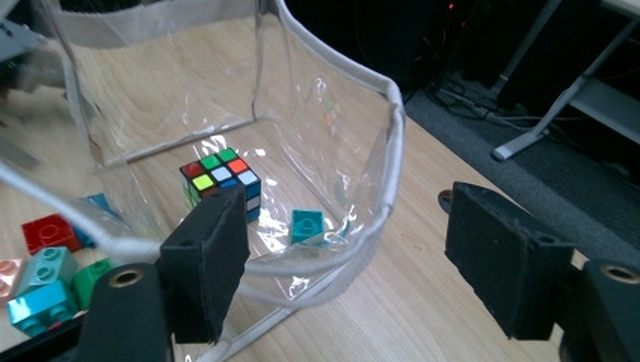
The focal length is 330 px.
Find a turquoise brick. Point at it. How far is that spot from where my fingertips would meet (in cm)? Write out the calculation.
Where the fingertips would meet: pixel (345, 200), depth ≈ 11.2 cm
Turquoise brick: pixel (52, 266), depth ≈ 25.1 cm
Ahead = object depth − fingertip depth = 25.1 − 11.2 = 13.9 cm
Right of the fingertips ≈ -21.5 cm
Down from the fingertips ≈ 5.9 cm
Straight-line distance = √(ahead² + right² + down²) = √(13.9² + (-21.5)² + 5.9²) = 26.3 cm
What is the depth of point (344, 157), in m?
0.438
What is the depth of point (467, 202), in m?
0.084
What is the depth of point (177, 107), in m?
0.442
